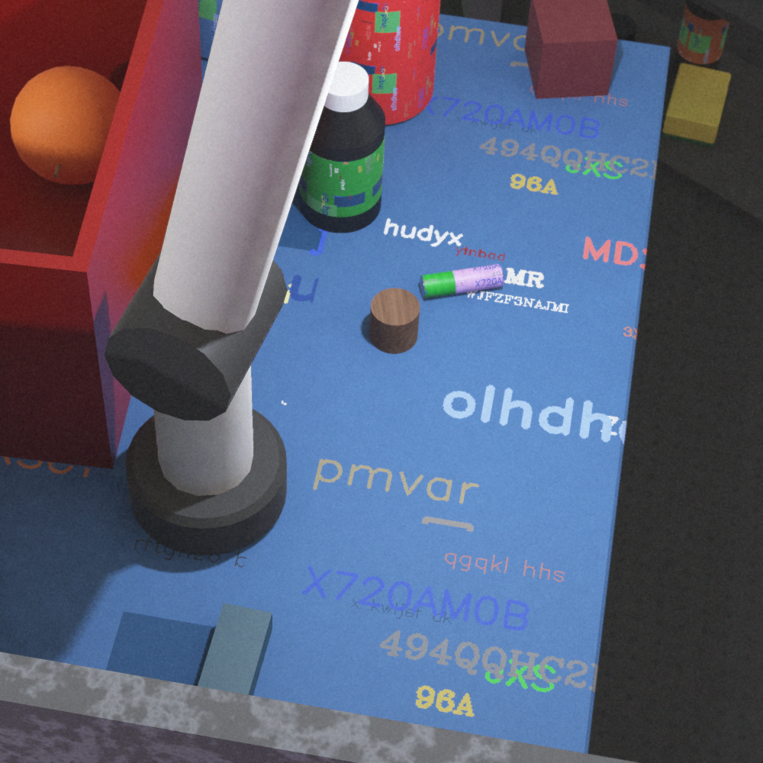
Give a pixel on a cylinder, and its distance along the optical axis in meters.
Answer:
(394, 320), 1.117 meters

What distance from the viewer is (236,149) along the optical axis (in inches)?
31.56

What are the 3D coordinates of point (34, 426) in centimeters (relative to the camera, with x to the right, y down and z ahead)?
(-19.4, 2.5, 105.2)

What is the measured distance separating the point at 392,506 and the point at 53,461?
19.6cm

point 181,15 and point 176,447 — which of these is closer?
point 176,447

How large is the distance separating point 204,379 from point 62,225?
30.6 centimetres

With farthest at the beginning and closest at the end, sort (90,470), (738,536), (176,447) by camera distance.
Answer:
1. (738,536)
2. (90,470)
3. (176,447)

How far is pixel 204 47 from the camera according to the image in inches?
50.17

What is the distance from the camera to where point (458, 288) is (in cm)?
115.8

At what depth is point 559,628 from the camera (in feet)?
3.356

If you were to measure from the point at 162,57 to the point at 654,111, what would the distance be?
364 millimetres

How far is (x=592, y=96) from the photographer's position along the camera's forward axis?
4.202ft

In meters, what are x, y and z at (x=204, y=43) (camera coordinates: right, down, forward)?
(-0.120, -0.228, 1.272)

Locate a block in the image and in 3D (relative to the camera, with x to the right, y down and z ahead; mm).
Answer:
[237,649], at (-75, 141, 988)

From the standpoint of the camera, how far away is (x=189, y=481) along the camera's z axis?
1.017m

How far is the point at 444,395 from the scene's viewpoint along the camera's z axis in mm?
1118

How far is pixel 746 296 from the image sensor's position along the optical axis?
90.93 inches

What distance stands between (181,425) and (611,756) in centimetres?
106.3

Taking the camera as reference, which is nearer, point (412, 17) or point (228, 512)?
point (228, 512)
